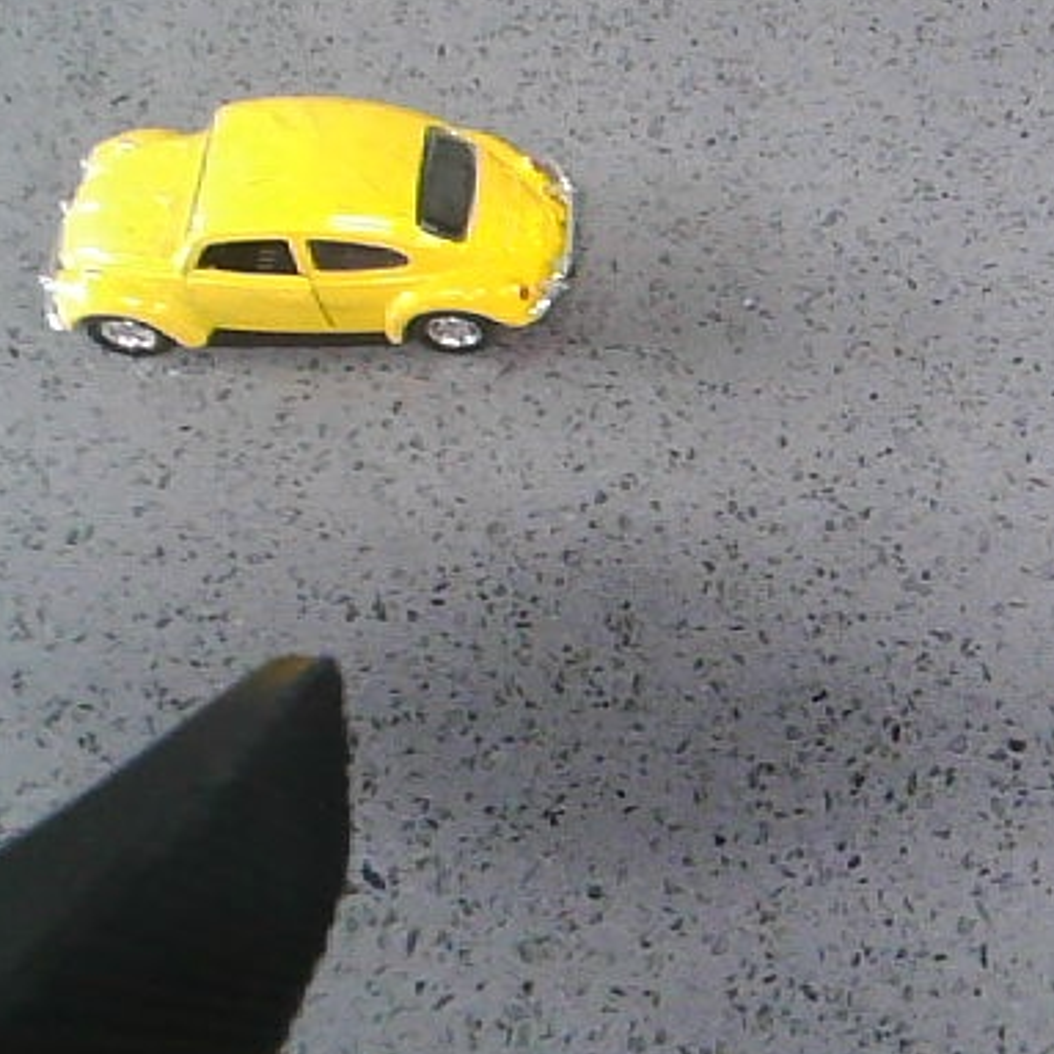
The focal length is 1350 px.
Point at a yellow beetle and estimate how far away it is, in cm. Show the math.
Location: (317, 213)
Endpoints: (64, 226), (573, 222)
Size in pixels = √((573 − 64)² + (226 − 222)²) = 509 px
Actual size ≈ 10.5 cm
Distance = focal length × actual size / size in pixels = 1350 × 10.5 / 509 = 27.8 cm
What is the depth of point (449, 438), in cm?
28.4
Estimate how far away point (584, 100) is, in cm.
32.3
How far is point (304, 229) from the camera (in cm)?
26.4
